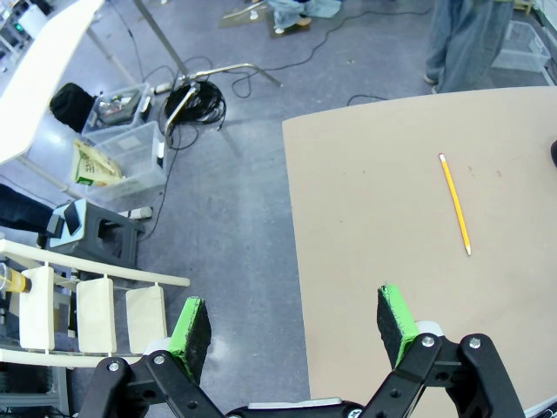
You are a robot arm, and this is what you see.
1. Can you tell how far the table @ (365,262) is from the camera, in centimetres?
Somewhere near 46.2 cm.
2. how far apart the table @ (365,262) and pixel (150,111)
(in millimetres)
The distance is about 2015 mm.
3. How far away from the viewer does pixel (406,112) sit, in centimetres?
The camera is 53.5 cm from pixel (406,112).
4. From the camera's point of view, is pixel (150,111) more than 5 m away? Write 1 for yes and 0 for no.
0
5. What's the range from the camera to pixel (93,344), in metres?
Somewhere near 1.013 m.
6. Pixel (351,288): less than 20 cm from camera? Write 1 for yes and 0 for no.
0
